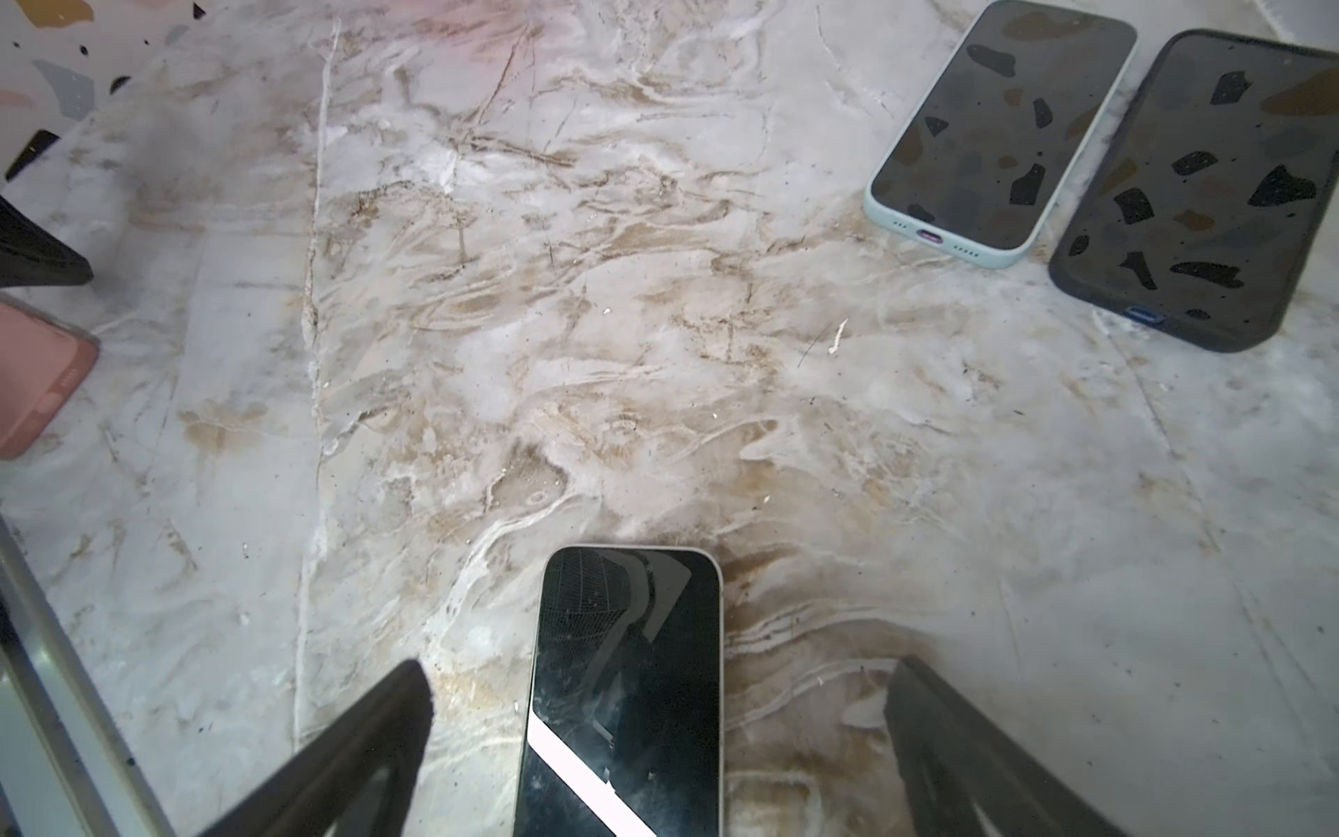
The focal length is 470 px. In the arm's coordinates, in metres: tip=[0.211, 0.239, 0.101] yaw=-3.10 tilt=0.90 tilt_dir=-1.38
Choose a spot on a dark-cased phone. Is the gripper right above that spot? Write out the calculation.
Dark-cased phone: pixel (1183, 245)
Going straight down, the gripper lands at: (698, 665)
Gap right in the image ≈ 0.201 m
Gap up in the image ≈ 0.142 m
Image right, in the arm's axes = (cos(yaw), sin(yaw)) = (cos(-3.10), sin(-3.10)) = (-0.999, -0.042)
Image up, in the arm's axes = (-sin(yaw), cos(yaw)) = (0.042, -0.999)
Move = gap right × image right + gap up × image up = 0.201 × (-0.999, -0.042) + 0.142 × (0.042, -0.999) = (-0.195, -0.150) m
New position = tip + move = (0.211, 0.239) + (-0.195, -0.150) = (0.016, 0.089) m
Distance to move = √((-0.195)² + (-0.150)²) = 0.246 m
Lined up (within 0.02 m)? 0.246 ≥ 0.02, so no
